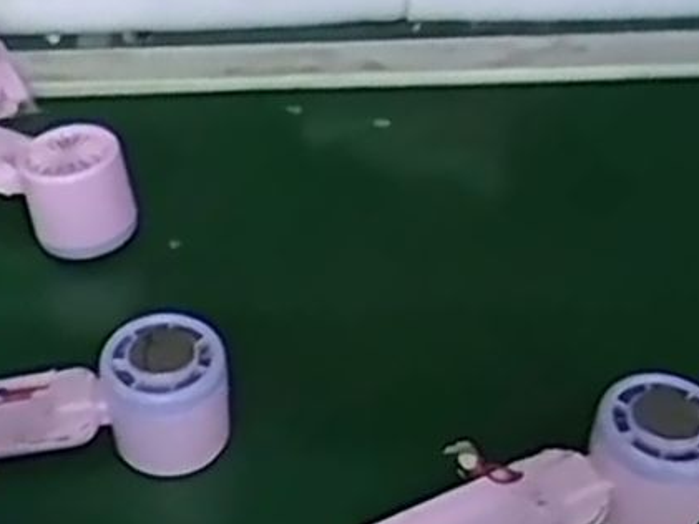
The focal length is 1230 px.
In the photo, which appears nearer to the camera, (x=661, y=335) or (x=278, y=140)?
(x=278, y=140)

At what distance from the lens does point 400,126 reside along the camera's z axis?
0.85 meters

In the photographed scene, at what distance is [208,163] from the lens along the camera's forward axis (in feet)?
2.78

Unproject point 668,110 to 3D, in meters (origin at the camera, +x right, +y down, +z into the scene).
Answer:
(0.213, -0.102, 0.842)

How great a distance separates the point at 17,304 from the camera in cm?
67.6

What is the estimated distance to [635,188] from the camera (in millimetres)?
902

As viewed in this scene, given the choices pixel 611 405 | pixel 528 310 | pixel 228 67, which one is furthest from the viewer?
pixel 528 310

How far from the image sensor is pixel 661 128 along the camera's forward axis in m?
0.86

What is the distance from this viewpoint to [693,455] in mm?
519

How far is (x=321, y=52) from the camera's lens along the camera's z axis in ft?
2.71

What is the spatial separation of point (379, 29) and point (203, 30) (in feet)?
0.39

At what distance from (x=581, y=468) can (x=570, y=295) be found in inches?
17.31

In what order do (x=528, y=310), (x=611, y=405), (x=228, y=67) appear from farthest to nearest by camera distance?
(x=528, y=310) > (x=228, y=67) > (x=611, y=405)

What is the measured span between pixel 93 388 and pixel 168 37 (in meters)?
0.35

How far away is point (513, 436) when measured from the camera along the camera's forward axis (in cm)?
99.6

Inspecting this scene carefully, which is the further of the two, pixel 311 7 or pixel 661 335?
pixel 661 335

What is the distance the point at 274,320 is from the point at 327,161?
0.14 metres

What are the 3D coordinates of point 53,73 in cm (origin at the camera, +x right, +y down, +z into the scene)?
(-19.2, -12.2, 79.3)

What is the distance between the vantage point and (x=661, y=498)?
52.4cm

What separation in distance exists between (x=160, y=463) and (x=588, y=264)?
480 millimetres

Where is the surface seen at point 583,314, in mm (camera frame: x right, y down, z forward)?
(180, 40, 960)

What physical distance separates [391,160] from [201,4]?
0.17 meters

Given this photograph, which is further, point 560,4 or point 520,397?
point 520,397
